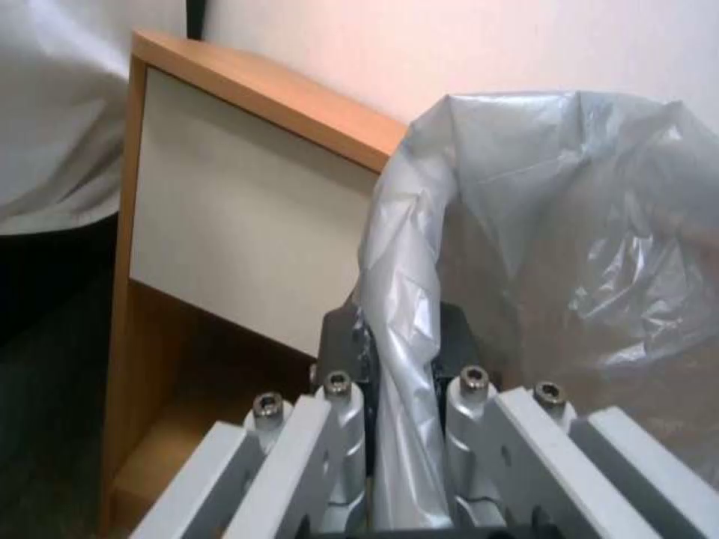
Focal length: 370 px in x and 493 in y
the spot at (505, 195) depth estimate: 14.7 cm
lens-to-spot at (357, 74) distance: 58.9 cm
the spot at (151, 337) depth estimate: 42.3 cm
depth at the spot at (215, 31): 58.3 cm
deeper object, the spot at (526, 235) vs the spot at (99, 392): the spot at (99, 392)
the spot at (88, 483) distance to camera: 47.0 cm
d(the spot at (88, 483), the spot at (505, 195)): 57.2 cm
